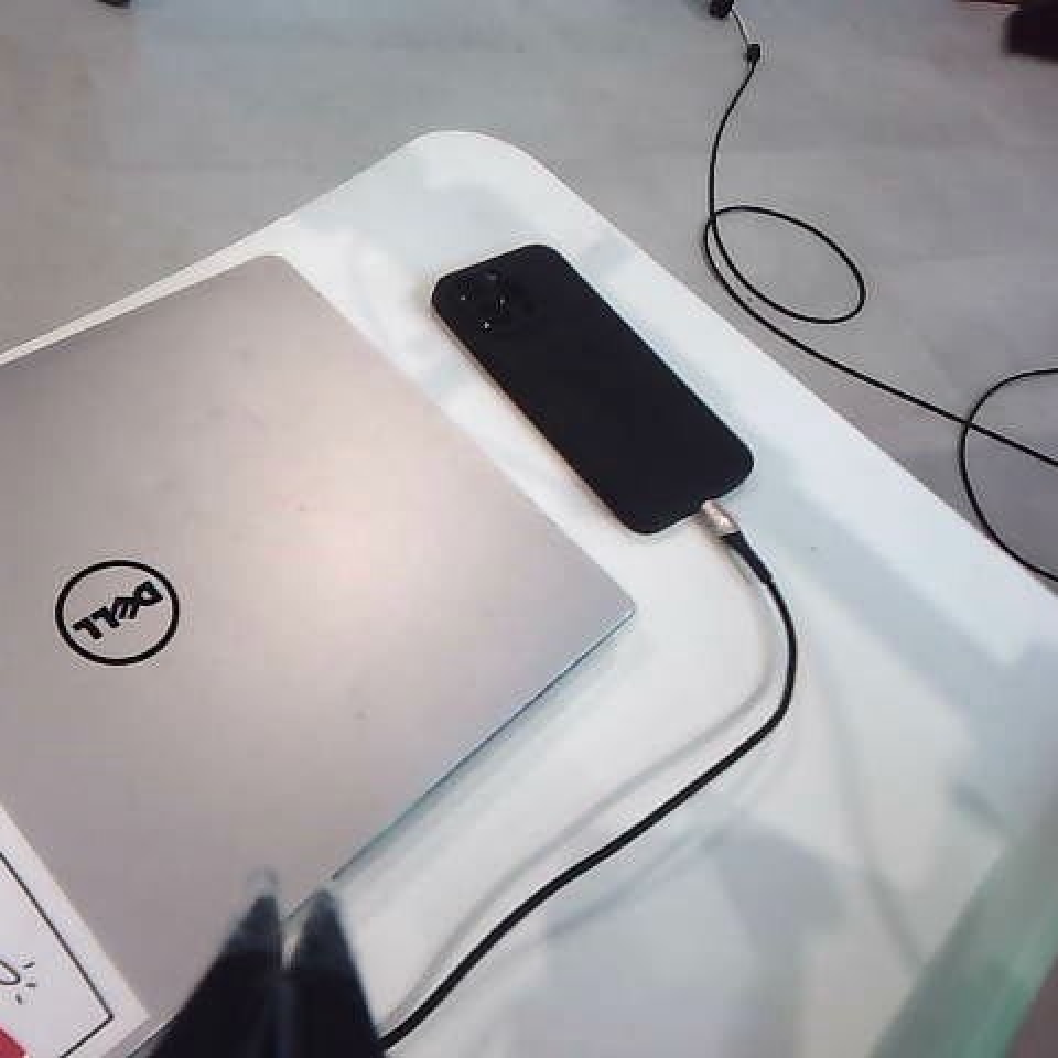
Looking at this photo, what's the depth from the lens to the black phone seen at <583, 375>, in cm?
Estimated at 46.3 centimetres.
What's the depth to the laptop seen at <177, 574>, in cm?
Approximately 35.2 centimetres.
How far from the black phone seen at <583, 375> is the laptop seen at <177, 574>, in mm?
Roughly 217 millimetres in a straight line.
